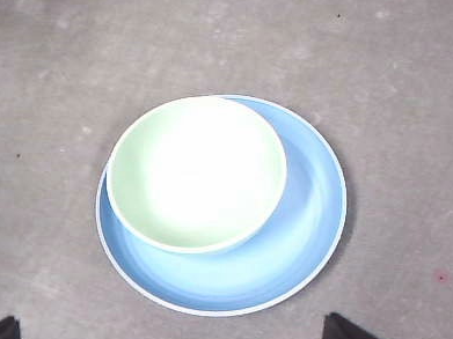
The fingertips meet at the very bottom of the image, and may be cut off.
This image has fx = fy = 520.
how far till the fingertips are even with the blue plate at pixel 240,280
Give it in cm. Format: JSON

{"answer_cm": 25.5}

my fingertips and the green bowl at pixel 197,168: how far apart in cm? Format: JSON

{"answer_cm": 34.4}

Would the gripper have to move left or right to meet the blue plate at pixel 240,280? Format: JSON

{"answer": "right"}

